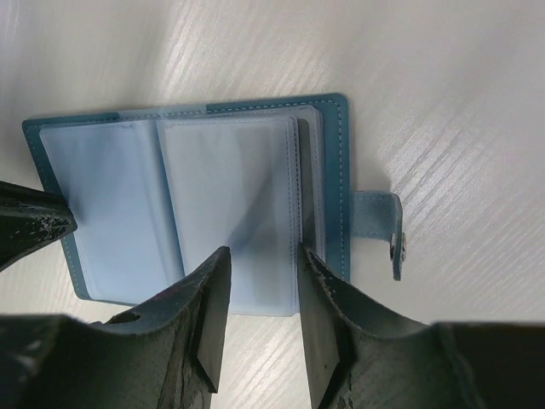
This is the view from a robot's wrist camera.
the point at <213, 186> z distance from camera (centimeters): 15
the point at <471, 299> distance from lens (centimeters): 15
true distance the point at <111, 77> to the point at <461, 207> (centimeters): 16
